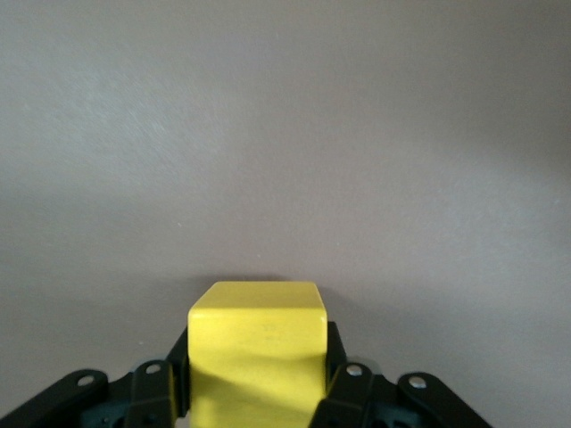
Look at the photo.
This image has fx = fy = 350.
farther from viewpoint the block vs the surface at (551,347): the surface at (551,347)
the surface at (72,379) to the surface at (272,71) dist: 16.4cm
